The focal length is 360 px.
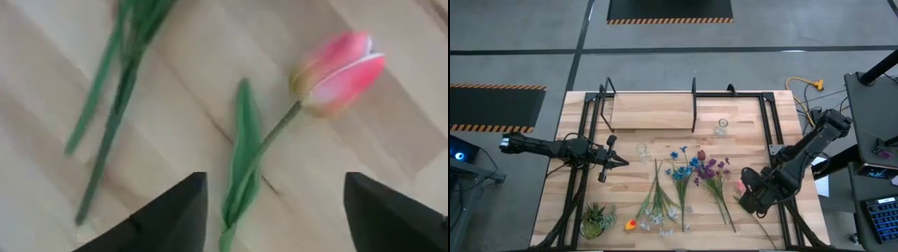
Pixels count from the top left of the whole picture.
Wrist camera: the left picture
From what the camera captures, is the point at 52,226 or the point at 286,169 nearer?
the point at 286,169

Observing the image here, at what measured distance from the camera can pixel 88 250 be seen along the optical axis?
0.208 feet

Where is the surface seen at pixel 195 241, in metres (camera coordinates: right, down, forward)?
(-0.007, 0.029, 0.090)

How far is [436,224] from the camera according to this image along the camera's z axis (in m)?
0.07

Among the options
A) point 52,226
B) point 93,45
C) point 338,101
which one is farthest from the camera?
point 52,226

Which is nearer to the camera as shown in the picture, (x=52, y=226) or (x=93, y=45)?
(x=93, y=45)

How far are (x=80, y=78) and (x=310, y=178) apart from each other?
15.2 centimetres

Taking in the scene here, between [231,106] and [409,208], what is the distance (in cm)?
14.2

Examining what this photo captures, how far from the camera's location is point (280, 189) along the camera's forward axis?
0.699ft

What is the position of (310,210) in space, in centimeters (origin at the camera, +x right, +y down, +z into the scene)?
(5.3, 5.1, 21.2)

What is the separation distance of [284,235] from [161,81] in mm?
120

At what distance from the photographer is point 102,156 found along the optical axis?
0.23m

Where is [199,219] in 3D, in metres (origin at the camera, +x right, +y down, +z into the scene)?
(-0.006, 0.024, 0.093)

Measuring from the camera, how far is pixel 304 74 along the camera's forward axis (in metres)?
0.17

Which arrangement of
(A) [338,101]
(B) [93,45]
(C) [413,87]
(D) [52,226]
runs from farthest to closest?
(D) [52,226] > (B) [93,45] > (C) [413,87] > (A) [338,101]

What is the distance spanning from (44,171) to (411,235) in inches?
9.18

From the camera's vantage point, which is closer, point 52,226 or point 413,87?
point 413,87

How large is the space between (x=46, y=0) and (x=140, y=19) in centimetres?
6.4

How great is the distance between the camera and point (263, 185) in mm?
215

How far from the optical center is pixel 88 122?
0.23 metres

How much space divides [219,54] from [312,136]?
0.07 m

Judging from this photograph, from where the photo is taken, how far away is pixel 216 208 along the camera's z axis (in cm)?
22.3

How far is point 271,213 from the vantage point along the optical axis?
217 millimetres
